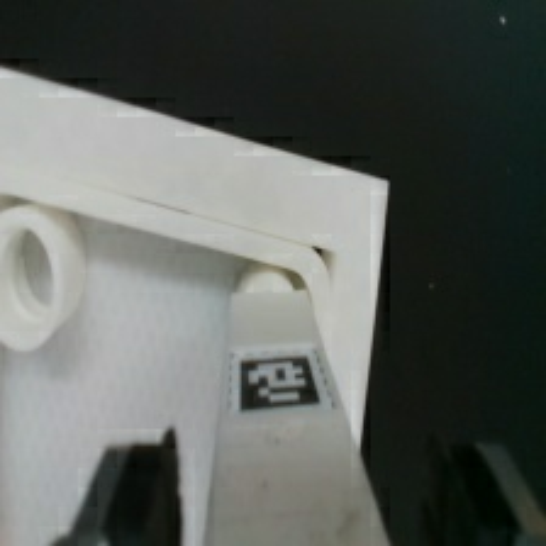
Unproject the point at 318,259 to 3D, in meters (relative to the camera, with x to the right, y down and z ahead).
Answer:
(0.018, -0.002, 0.166)

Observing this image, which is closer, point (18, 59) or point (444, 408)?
point (18, 59)

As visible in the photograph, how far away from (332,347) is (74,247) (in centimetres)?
11.6

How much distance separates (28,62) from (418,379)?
0.682ft

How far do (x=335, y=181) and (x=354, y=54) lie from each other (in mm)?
45

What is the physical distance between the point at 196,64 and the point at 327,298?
8.6 centimetres

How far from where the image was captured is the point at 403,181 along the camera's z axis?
19.5 centimetres

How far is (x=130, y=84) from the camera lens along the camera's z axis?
0.178 meters

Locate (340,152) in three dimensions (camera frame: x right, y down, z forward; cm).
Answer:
(3.1, -3.2, 19.0)

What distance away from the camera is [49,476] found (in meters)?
0.189

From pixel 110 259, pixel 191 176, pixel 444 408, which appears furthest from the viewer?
pixel 444 408

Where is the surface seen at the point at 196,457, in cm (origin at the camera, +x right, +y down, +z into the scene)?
(-4.1, 5.4, 19.6)

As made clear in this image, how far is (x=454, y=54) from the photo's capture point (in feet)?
0.627

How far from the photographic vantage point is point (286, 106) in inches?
7.32

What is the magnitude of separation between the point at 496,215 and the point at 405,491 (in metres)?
0.095

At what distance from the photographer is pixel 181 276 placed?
0.187 meters

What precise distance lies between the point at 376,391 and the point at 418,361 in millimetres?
24

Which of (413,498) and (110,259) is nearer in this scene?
(110,259)

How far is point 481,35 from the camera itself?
192 mm

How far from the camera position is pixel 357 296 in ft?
0.556

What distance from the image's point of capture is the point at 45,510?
0.626 ft

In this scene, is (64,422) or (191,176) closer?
(191,176)

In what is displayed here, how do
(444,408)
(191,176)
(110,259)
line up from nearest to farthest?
(191,176), (110,259), (444,408)
